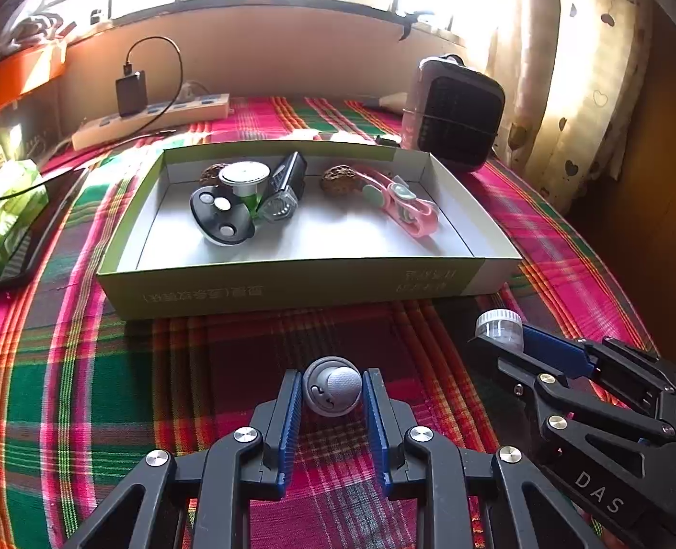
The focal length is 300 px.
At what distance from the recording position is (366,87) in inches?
20.75

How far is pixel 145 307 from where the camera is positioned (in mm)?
124

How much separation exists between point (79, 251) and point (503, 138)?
63.3cm

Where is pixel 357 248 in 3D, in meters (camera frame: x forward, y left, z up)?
(0.196, -0.013, 0.017)

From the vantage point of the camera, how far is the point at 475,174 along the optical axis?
354 mm

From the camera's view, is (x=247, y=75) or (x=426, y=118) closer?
(x=426, y=118)

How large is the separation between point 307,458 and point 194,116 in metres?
0.423

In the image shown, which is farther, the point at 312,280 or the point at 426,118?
the point at 426,118

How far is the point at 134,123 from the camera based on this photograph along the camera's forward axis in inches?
12.00

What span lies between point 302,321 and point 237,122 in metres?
0.329

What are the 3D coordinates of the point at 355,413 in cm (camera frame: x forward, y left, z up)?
(12.2, -0.8, -6.2)

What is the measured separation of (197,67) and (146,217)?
0.436 meters

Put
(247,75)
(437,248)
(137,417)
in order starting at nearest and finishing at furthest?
1. (137,417)
2. (437,248)
3. (247,75)

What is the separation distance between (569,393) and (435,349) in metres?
0.081

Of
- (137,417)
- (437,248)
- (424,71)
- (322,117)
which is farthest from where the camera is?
(322,117)

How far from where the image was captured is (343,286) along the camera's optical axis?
0.478ft

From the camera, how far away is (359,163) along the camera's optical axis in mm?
253

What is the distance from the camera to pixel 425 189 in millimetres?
272

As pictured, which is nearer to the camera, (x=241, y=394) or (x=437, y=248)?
(x=241, y=394)

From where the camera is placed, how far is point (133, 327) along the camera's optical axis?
0.421ft

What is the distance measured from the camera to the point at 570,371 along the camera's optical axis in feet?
0.371

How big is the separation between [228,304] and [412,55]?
2.096ft

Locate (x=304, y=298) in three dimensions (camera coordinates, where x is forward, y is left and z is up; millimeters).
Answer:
(146, 17, -12)
